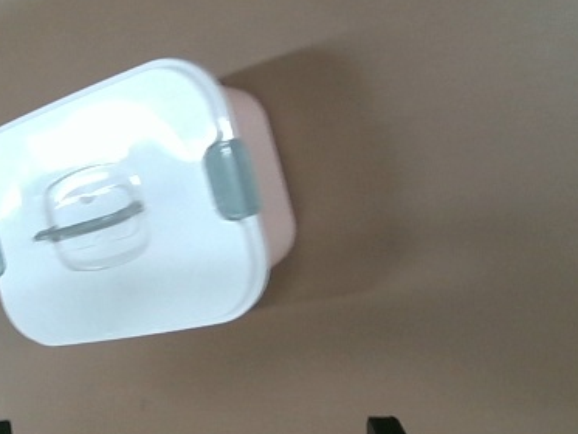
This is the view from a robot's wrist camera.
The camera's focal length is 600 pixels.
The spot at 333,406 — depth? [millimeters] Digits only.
669

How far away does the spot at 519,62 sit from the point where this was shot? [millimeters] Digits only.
539

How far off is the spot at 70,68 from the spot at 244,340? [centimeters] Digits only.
39.7

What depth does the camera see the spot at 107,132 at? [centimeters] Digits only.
53.5

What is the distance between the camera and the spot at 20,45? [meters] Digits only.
0.752

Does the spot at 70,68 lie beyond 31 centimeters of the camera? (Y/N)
Y

